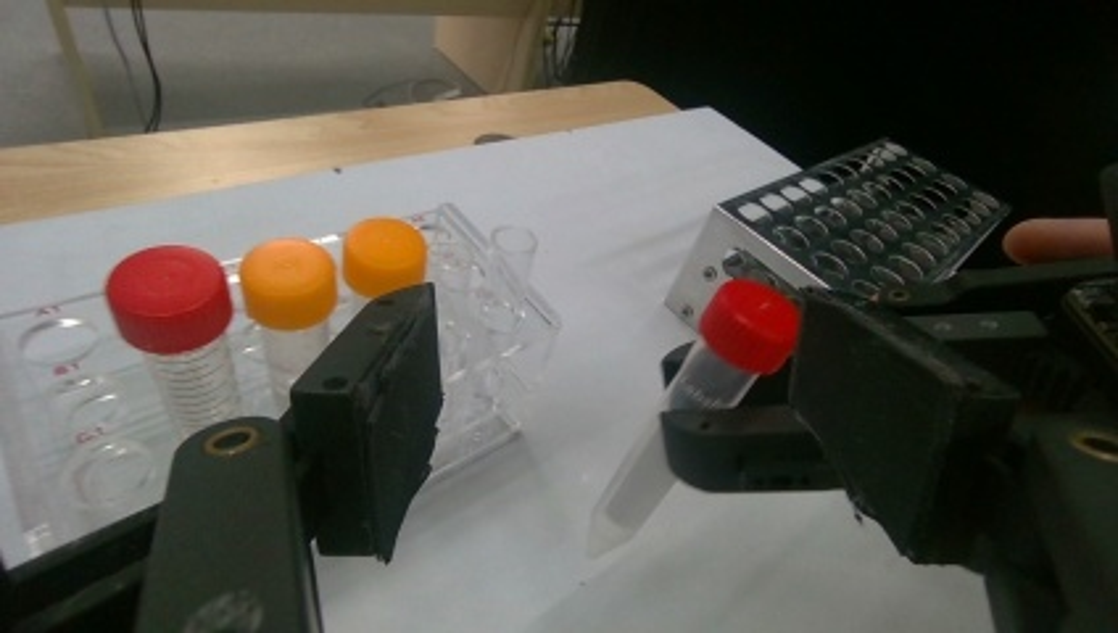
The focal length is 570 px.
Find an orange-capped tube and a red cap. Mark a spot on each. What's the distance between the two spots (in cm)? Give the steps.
Orange-capped tube: at (386, 243), depth: about 14.4 cm
Red cap: at (164, 286), depth: about 11.1 cm
Offset in the image plane: about 3.6 cm
Depth offset = 14.4 - 11.1 = 3.3 cm
Total distance = sqrt(offset in the image plane^2 + depth offset^2) = sqrt(3.6^2 + 3.3^2) = 4.9 cm
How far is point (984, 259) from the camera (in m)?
0.92
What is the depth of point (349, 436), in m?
0.07
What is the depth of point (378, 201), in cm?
35.2
